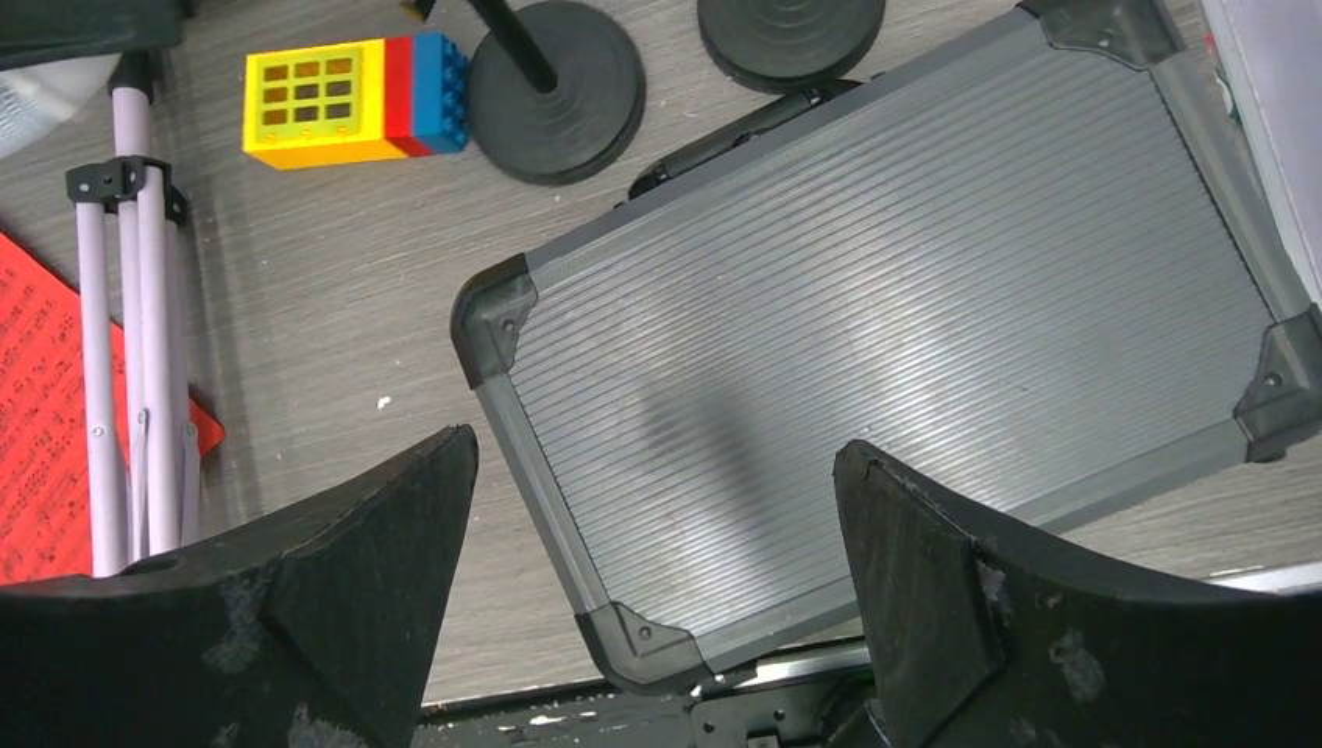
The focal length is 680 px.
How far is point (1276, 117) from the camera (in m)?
0.37
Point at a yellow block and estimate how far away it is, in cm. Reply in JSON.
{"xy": [314, 89], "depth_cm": 41.2}
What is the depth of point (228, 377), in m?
0.45
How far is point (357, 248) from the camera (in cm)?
44.0
